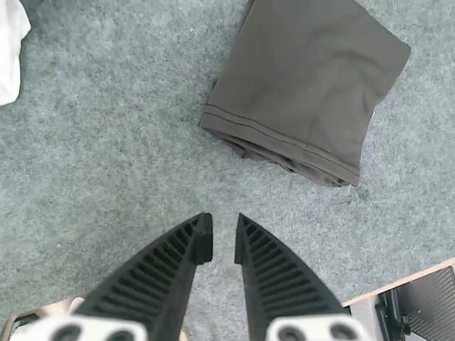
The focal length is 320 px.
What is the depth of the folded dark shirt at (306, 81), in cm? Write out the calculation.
True span ≈ 14.3 cm
Opposite edges: (230, 51), (373, 109)
Span in pixels = √((373 - 230)² + (109 - 51)²) = 154 px
Distance = focal length · true span / span in pixels = 320 · 14.3 / 154 = 29.7 cm
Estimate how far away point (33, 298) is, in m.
0.243
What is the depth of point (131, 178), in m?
0.259
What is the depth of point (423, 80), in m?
0.329
